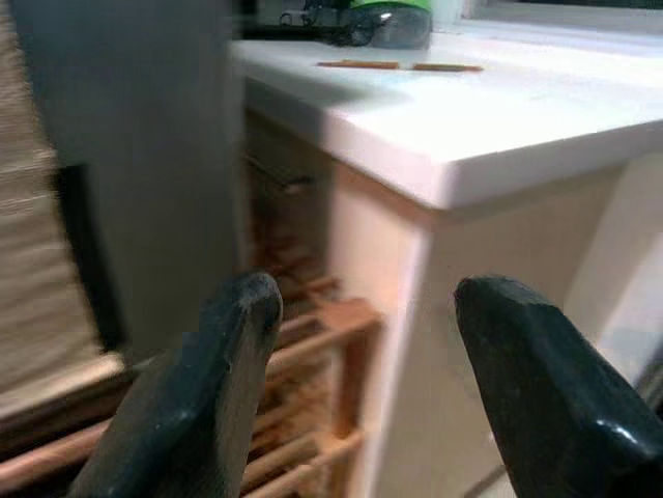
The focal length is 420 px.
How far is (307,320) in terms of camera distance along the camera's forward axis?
36.3 cm

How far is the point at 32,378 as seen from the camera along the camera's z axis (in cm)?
25.5

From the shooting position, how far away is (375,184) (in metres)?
0.326

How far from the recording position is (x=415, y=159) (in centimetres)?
28.6

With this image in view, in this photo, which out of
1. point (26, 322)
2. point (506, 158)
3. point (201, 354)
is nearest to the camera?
point (201, 354)

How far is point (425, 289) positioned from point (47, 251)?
0.844ft

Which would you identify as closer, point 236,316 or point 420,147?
point 236,316

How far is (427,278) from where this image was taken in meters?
0.334

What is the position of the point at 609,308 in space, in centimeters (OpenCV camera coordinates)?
(39.0, 8.6, 59.9)

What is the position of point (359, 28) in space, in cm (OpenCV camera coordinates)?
(4.9, -43.8, 84.4)

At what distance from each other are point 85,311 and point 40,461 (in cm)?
9.7

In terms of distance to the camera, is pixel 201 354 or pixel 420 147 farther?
pixel 420 147

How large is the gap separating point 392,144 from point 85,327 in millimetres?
233

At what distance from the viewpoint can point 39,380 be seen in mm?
257

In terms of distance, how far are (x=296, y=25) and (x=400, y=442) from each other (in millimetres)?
834

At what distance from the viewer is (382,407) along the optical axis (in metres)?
0.421

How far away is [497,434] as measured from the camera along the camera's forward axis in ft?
0.263

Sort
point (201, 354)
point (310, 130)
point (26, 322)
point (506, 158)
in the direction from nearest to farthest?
point (201, 354)
point (26, 322)
point (506, 158)
point (310, 130)

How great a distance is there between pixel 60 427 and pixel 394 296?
0.834 feet

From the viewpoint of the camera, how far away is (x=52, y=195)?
8.84 inches

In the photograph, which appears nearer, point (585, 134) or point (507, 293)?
point (507, 293)

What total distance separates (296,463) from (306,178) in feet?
0.979

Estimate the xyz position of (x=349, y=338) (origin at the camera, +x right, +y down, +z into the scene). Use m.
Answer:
(0.012, 0.079, 0.368)
